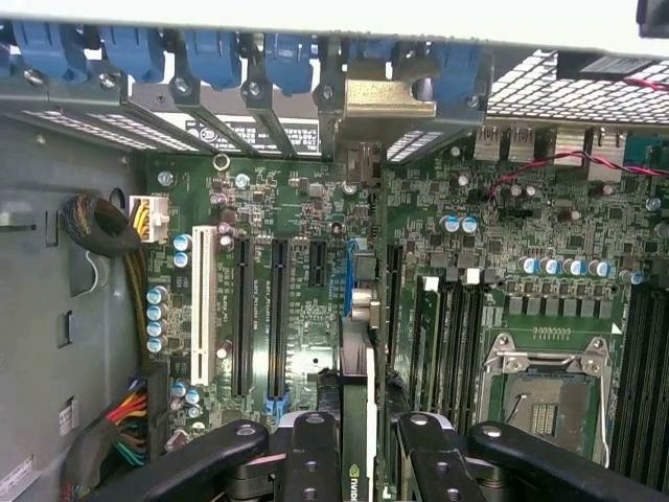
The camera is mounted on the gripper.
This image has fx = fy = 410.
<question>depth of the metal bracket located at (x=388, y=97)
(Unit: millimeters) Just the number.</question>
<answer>114</answer>
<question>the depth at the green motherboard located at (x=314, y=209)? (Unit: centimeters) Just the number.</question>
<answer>22.6</answer>
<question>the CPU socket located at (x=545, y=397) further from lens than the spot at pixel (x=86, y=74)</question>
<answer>Yes.</answer>
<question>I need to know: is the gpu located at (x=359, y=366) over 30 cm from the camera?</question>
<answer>No.</answer>
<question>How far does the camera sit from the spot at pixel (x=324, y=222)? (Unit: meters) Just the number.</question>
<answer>0.226</answer>
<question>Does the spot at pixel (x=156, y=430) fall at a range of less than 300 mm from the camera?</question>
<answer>Yes.</answer>
